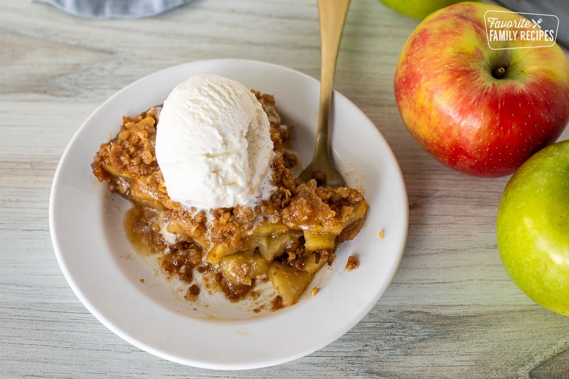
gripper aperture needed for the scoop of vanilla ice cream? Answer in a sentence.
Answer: I'd put it at 5.4 cm.
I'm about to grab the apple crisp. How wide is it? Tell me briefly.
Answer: The apple crisp: about 12.4 cm.
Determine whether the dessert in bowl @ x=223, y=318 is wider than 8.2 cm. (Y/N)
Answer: Y
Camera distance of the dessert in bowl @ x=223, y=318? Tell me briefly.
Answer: Somewhere near 30.1 cm.
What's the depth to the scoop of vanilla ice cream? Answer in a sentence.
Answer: That's 29.4 cm.
